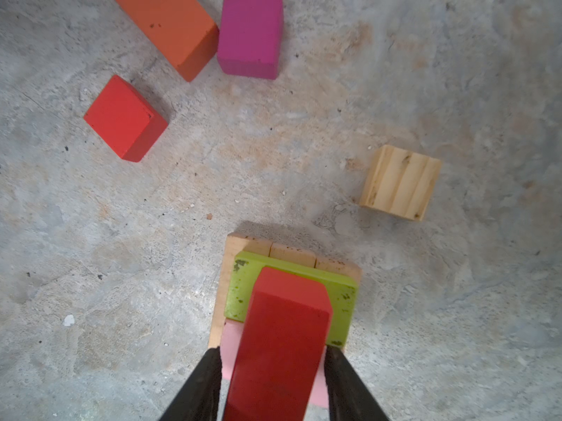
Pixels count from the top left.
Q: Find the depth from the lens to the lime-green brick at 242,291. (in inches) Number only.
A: 4.4
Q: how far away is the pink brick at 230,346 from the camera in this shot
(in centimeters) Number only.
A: 11.2
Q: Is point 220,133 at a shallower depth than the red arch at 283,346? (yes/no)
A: no
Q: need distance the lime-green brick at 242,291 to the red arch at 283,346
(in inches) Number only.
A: 1.5
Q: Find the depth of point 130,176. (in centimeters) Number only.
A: 14.4
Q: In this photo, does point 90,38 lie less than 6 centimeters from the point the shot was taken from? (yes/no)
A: no
